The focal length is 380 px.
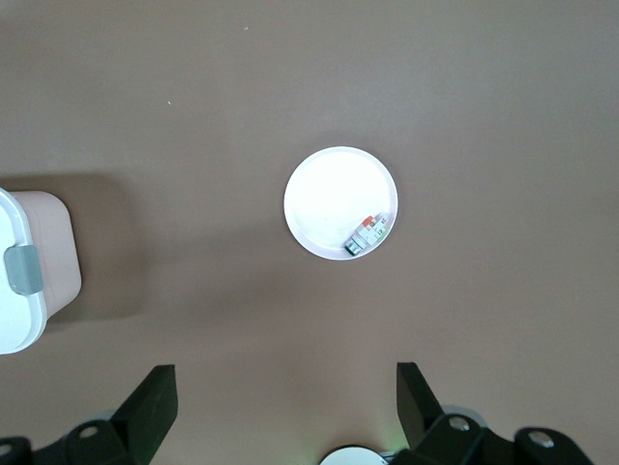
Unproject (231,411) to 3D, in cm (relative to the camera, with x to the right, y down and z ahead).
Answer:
(-15.1, 33.3, 70.1)

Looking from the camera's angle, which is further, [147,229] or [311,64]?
[147,229]

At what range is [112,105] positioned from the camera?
0.600 meters

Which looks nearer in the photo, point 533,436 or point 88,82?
point 533,436

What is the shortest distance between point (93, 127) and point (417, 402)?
26.22 inches

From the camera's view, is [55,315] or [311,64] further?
[55,315]

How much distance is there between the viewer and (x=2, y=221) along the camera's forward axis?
1.557 feet

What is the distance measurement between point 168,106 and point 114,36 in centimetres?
13.1

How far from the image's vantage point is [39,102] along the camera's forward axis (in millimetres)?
600

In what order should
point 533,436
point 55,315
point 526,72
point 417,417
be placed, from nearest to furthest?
point 533,436
point 417,417
point 526,72
point 55,315

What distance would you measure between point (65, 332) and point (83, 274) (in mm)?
119

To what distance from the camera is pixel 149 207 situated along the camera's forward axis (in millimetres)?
631

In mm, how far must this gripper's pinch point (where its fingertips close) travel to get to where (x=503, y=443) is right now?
88

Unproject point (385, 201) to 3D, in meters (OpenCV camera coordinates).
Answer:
(0.123, -0.053, 0.623)

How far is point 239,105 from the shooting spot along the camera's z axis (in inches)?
23.60

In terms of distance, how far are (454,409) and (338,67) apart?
25.28 inches

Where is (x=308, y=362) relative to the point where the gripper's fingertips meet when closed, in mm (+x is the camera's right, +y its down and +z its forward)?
(4, 175, 518)

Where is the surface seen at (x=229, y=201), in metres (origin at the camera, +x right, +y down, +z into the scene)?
(-0.137, -0.055, 0.628)

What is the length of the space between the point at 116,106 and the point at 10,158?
203mm

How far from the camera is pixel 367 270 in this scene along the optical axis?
2.127 feet

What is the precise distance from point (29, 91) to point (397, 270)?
2.208 ft

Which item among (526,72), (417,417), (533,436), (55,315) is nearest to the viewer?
(533,436)

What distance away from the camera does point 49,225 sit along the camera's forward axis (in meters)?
0.563

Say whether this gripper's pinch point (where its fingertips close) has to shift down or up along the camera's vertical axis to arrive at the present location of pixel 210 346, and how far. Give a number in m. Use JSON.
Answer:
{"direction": "down", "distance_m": 0.144}

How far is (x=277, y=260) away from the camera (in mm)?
646

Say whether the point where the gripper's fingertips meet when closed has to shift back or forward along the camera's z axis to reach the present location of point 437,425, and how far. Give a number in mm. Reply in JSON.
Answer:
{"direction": "back", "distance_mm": 58}

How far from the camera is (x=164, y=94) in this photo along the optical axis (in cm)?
59.7
